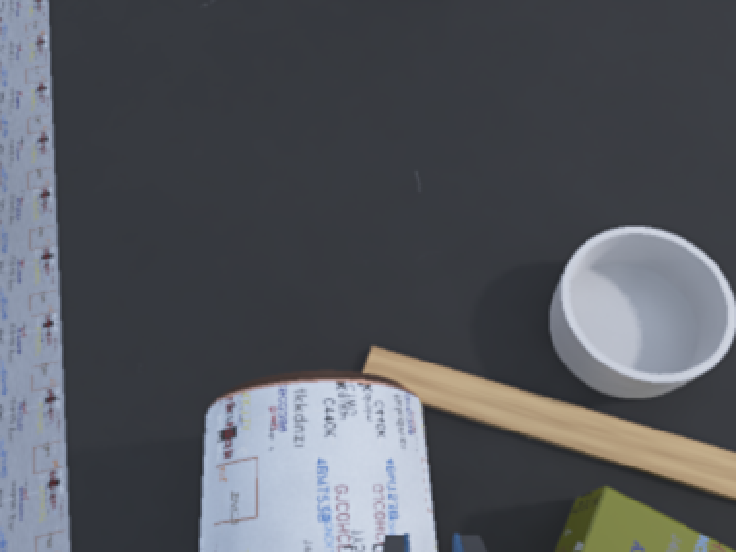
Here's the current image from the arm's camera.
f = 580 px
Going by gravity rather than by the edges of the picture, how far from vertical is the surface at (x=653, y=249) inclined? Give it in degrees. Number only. 2
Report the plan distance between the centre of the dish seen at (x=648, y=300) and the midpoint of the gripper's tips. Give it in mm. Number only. 133
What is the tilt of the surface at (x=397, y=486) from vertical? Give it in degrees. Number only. 45
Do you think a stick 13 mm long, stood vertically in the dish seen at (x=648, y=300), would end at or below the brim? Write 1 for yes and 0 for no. 1
